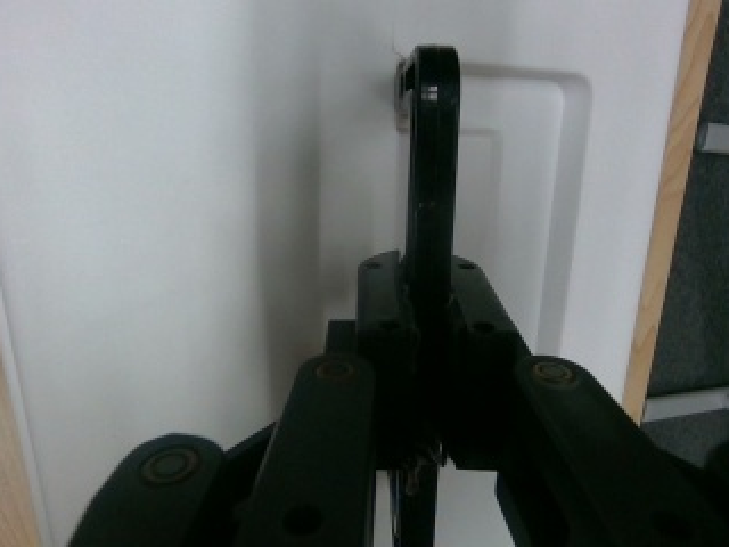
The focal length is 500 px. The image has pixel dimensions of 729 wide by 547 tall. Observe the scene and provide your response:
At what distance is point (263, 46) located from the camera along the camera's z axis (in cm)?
24.2

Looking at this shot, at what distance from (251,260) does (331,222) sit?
0.049m

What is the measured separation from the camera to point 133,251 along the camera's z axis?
246 mm

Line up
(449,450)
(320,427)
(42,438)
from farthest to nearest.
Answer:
(42,438) → (449,450) → (320,427)

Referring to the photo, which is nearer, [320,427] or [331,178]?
[320,427]

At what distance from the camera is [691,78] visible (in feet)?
1.151

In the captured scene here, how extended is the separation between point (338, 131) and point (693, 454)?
1752mm

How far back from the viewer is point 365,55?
259mm

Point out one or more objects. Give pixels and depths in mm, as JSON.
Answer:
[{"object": "white lid", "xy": [167, 229], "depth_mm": 248}]

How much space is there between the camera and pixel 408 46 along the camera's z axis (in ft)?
0.865

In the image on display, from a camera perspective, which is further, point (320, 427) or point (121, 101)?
point (121, 101)

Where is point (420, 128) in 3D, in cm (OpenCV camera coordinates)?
(0.9, -2.4, 8.1)

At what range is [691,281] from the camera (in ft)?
4.335

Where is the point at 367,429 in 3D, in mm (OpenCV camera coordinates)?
(0, 20, 62)

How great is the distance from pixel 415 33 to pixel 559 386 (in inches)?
9.47

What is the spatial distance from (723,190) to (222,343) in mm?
1448

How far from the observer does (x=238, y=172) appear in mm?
253

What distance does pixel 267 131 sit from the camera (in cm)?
25.2
